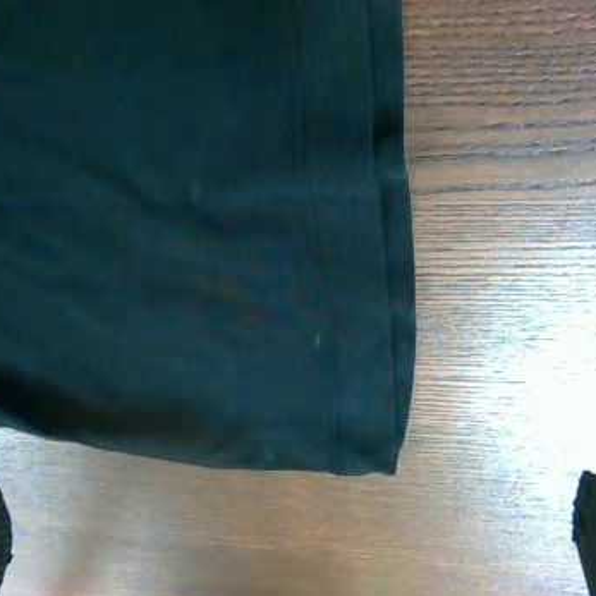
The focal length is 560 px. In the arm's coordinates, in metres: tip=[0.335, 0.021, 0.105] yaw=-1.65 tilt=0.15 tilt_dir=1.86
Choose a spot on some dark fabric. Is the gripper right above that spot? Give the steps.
Dark fabric: at (69, 212)
Going straight down, the gripper lands at: (320, 257)
Gap right in the image ~ -0.090 m
Gap up in the image ~ 0.013 m
Image right, in the arm's axes = (cos(yaw), sin(yaw)) = (cos(-1.65), sin(-1.65)) = (-0.079, -0.997)
Image up, in the arm's axes = (-sin(yaw), cos(yaw)) = (0.997, -0.079)
Move = gap right * image right + gap up * image up = -0.090 * (-0.079, -0.997) + 0.013 * (0.997, -0.079) = (0.020, 0.089) m
Target = tip + move = (0.335, 0.021) + (0.020, 0.089) = (0.355, 0.110) m
Distance to move = sqrt(0.020**2 + 0.089**2) = 0.091 m
Lined up (within 0.02 m)? 0.091 >= 0.02, so no
